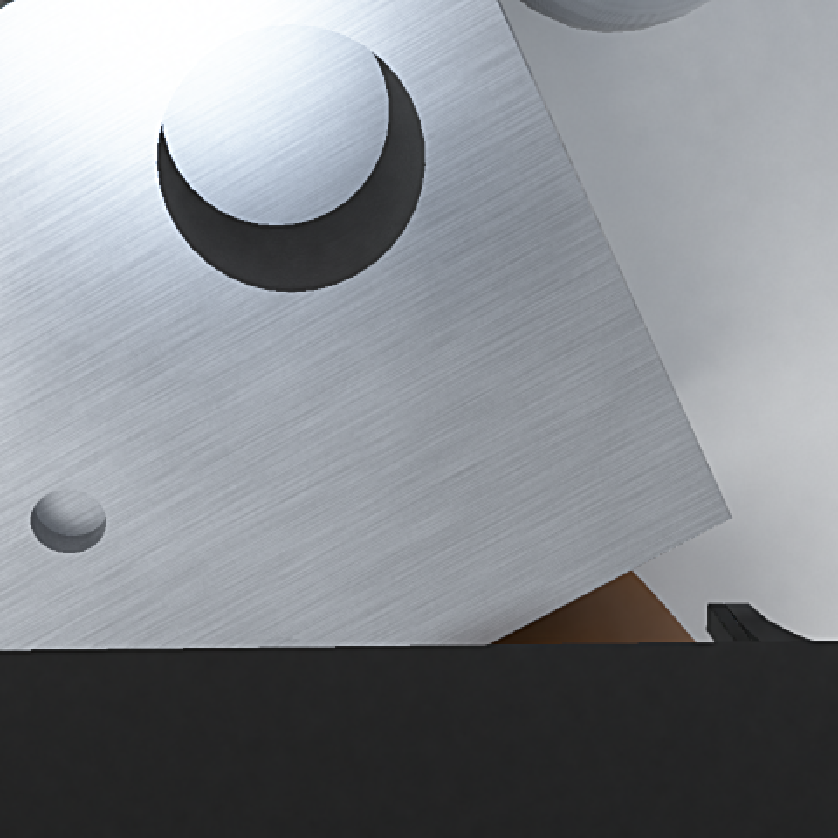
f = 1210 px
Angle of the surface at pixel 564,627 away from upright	3 deg
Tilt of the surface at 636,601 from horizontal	85 deg
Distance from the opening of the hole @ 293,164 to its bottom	41 mm
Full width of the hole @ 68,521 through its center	13 mm
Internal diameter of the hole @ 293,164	44 mm
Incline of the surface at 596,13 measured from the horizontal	62 deg
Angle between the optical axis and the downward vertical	27 deg
